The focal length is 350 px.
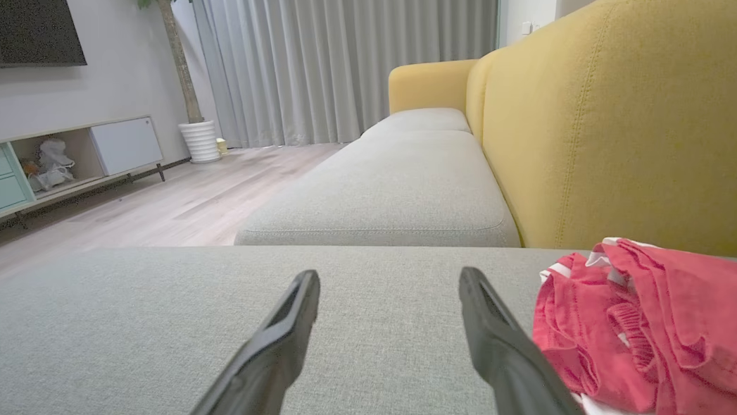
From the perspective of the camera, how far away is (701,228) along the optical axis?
45.9 cm

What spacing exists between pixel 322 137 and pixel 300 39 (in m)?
0.984

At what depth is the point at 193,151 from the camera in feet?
11.510

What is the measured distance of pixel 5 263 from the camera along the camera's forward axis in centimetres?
154.6

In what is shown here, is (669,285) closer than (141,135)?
Yes

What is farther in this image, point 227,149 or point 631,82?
point 227,149

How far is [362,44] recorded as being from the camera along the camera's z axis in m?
3.695

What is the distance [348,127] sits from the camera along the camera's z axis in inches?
156.27

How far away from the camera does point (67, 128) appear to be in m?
2.149

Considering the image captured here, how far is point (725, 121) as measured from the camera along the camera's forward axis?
41.5 cm

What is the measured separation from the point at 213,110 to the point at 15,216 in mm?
2372

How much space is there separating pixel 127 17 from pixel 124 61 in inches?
14.60

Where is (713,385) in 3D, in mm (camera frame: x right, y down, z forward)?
(167, 84, 144)

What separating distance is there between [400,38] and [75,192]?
3.007 meters

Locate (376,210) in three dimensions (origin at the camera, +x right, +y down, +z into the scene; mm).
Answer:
(15, 6, 671)

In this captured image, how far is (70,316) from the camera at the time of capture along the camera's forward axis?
0.361 meters

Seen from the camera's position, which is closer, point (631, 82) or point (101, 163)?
point (631, 82)
